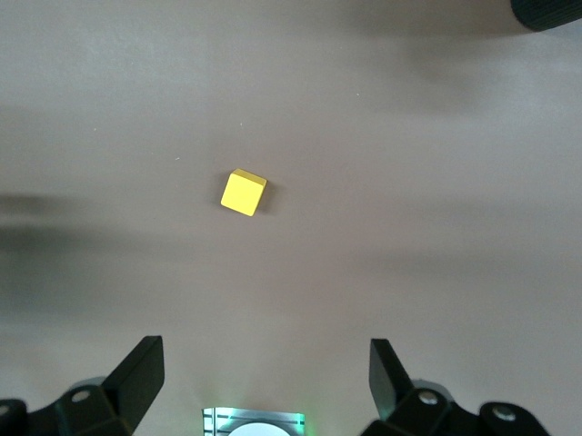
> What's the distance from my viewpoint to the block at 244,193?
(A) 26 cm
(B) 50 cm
B
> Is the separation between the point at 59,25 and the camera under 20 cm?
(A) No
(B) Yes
A
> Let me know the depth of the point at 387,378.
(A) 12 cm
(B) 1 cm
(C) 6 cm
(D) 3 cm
A
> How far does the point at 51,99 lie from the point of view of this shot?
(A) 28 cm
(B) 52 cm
B
